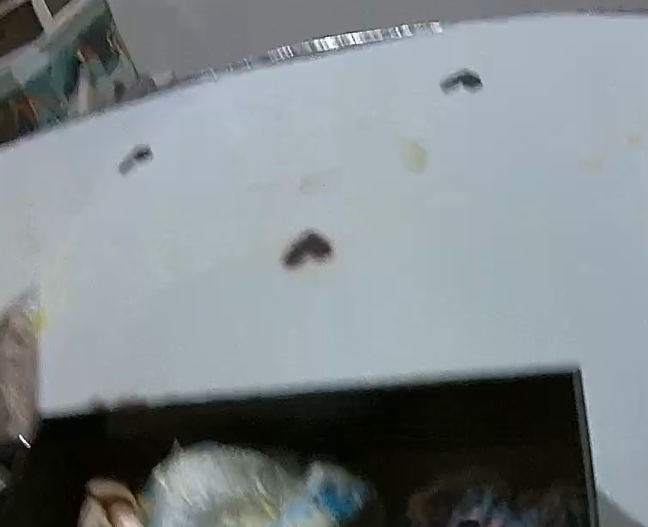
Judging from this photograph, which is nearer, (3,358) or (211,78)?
(3,358)

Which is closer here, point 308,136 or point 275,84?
point 308,136

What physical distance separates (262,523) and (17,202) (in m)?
0.468

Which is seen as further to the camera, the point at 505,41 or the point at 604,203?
the point at 505,41

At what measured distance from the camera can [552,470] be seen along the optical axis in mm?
183

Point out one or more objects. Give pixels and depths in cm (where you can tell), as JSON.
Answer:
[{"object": "box", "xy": [578, 454]}, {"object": "pouch", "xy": [246, 511], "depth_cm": 18.7}]

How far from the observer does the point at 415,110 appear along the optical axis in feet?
1.347

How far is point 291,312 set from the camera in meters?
0.315

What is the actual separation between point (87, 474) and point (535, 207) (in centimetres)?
24.4

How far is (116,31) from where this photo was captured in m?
1.206

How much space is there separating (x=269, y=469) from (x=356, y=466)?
31mm

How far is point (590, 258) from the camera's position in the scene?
0.276 meters

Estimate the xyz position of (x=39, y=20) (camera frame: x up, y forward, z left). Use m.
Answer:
(0.433, 0.975, 0.503)

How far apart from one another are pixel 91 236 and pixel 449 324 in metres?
0.282

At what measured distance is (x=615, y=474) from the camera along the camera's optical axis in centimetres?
20.1

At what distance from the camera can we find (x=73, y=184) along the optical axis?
0.515 metres

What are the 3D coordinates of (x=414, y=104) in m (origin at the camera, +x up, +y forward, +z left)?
(0.108, 0.417, -0.057)

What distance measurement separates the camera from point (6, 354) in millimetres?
370
